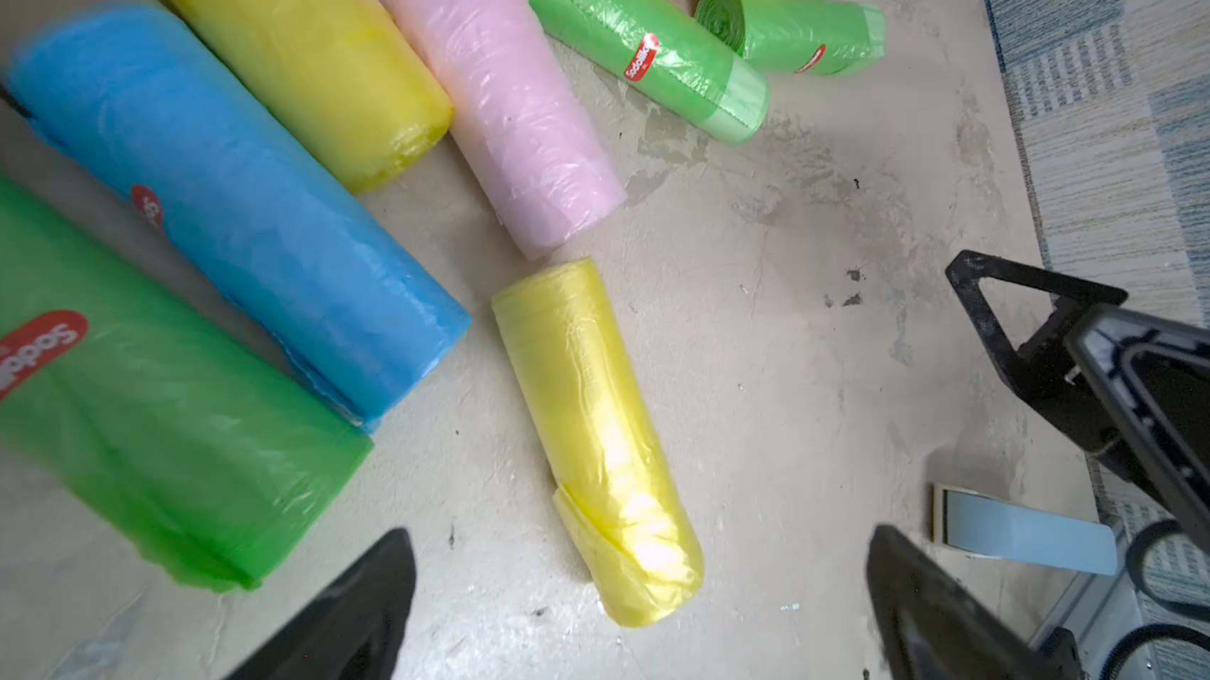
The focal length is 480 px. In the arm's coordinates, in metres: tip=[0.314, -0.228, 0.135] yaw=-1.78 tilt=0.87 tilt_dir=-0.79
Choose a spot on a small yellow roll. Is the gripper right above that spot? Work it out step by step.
Small yellow roll: pixel (596, 422)
Spot straight below the gripper: (486, 469)
Offset right in the picture ≈ 0.028 m
Offset up in the picture ≈ 0.017 m
Picture right, in the arm's axes = (cos(yaw), sin(yaw)) = (cos(-1.78), sin(-1.78)) = (-0.208, -0.978)
Picture up, in the arm's axes = (-sin(yaw), cos(yaw)) = (0.978, -0.208)
Move = offset right × picture right + offset up × picture up = 0.028 × (-0.208, -0.978) + 0.017 × (0.978, -0.208) = (0.011, -0.031) m
Goal = tip + move = (0.314, -0.228) + (0.011, -0.031) = (0.325, -0.259) m
Length of the move = √(0.011² + (-0.031)²) = 0.033 m
Lined up (within 0.02 m)? 0.033 ≥ 0.02, so no
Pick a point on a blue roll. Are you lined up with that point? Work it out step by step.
Blue roll: pixel (227, 194)
Spot straight below the gripper: (486, 469)
Offset right in the picture ≈ -0.084 m
Offset up in the picture ≈ 0.076 m
Picture right, in the arm's axes = (cos(yaw), sin(yaw)) = (cos(-1.78), sin(-1.78)) = (-0.208, -0.978)
Picture up, in the arm's axes = (-sin(yaw), cos(yaw)) = (0.978, -0.208)
Move = offset right × picture right + offset up × picture up = -0.084 × (-0.208, -0.978) + 0.076 × (0.978, -0.208) = (0.092, 0.066) m
Goal = tip + move = (0.314, -0.228) + (0.092, 0.066) = (0.406, -0.162) m
Length of the move = √(0.092² + 0.066²) = 0.113 m
Lined up (within 0.02 m)? 0.113 ≥ 0.02, so no
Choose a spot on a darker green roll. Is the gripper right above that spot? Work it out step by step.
Darker green roll: pixel (130, 407)
Spot straight below the gripper: (486, 469)
Offset right in the picture ≈ -0.094 m
Offset up in the picture ≈ 0.025 m
Picture right, in the arm's axes = (cos(yaw), sin(yaw)) = (cos(-1.78), sin(-1.78)) = (-0.208, -0.978)
Picture up, in the arm's axes = (-sin(yaw), cos(yaw)) = (0.978, -0.208)
Move = offset right × picture right + offset up × picture up = -0.094 × (-0.208, -0.978) + 0.025 × (0.978, -0.208) = (0.044, 0.087) m
Goal = tip + move = (0.314, -0.228) + (0.044, 0.087) = (0.358, -0.141) m
Length of the move = √(0.044² + 0.087²) = 0.097 m
Lined up (within 0.02 m)? 0.097 ≥ 0.02, so no
